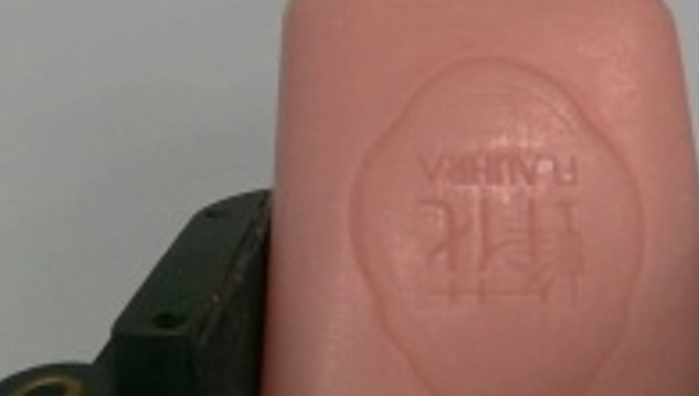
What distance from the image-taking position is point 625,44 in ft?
0.294

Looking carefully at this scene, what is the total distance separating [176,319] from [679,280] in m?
0.052

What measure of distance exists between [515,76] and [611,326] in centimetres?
3.0

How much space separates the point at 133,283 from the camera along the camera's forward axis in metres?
0.181

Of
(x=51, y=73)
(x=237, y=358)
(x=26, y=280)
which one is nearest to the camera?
(x=237, y=358)

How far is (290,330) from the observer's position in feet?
0.267

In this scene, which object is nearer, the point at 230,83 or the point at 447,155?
the point at 447,155

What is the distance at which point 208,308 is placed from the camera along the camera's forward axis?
0.072 meters

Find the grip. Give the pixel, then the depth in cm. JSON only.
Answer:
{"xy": [493, 365], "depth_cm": 7.8}

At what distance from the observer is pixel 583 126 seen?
0.086 meters

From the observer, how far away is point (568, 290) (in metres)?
0.080

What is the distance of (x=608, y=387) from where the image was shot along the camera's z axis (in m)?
0.077

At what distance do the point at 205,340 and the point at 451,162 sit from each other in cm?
3.3

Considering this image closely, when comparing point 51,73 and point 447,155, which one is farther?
point 51,73

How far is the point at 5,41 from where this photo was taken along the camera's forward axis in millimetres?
213

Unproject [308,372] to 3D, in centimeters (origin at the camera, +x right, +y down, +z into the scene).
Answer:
(-0.4, 1.8, 7.9)

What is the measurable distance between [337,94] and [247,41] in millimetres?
135

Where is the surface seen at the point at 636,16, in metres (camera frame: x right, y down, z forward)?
(0.035, -0.022, 0.091)
